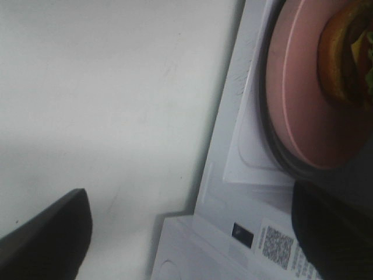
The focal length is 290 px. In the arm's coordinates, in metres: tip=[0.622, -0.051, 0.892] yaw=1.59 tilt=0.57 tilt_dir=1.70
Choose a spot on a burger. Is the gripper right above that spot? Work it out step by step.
Burger: pixel (350, 53)
Going straight down, the gripper lands at: (88, 122)
Error right in the picture: about 0.200 m
Error up in the picture: about 0.054 m
Picture right, in the arm's axes = (cos(yaw), sin(yaw)) = (cos(1.59), sin(1.59)) = (-0.019, 1.000)
Picture up, in the arm's axes = (-sin(yaw), cos(yaw)) = (-1.000, -0.019)
Move = error right * picture right + error up * picture up = 0.200 * (-0.019, 1.000) + 0.054 * (-1.000, -0.019) = (-0.058, 0.199) m
New position = tip + move = (0.622, -0.051) + (-0.058, 0.199) = (0.564, 0.148) m
Distance to move = sqrt((-0.058)^2 + 0.199^2) = 0.207 m
Lined up (within 0.02 m)? 0.207 >= 0.02, so no
